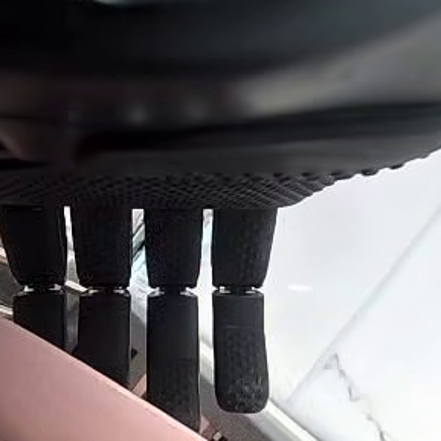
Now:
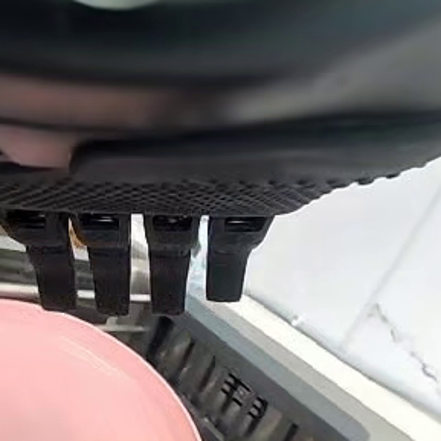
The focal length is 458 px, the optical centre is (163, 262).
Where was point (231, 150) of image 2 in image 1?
on the gripper
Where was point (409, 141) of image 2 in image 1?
on the gripper
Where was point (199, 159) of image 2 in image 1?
on the gripper
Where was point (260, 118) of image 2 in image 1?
on the gripper
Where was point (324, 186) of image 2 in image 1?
on the gripper
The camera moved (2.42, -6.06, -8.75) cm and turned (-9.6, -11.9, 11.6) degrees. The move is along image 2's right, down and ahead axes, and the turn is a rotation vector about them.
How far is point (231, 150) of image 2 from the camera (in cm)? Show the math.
In image 1: it moves with the camera, so can't triangulate
Depth by eye: about 6.3 cm
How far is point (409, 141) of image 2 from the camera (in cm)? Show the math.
In image 1: it moves with the camera, so can't triangulate
Depth by eye: about 6.2 cm
